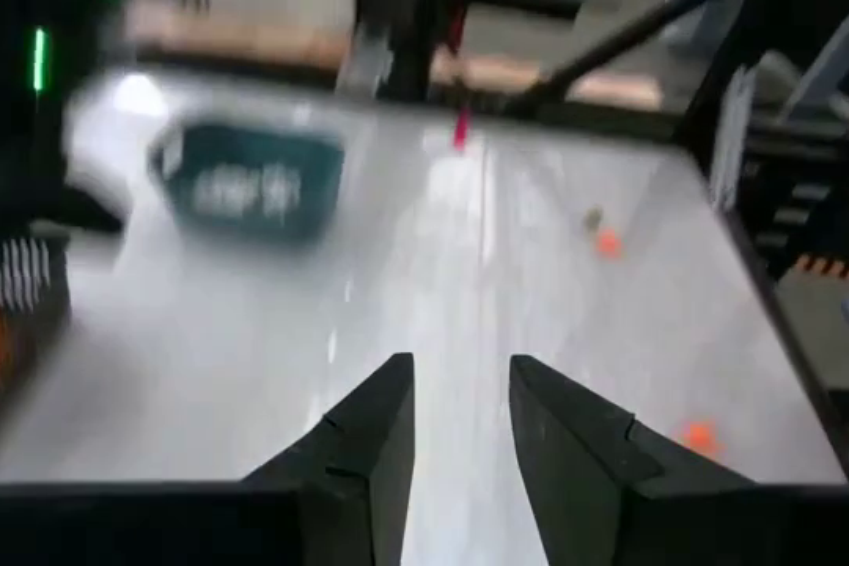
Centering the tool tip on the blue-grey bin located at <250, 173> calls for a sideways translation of 0.170m left.
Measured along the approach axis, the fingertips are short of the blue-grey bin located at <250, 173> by 0.392m.
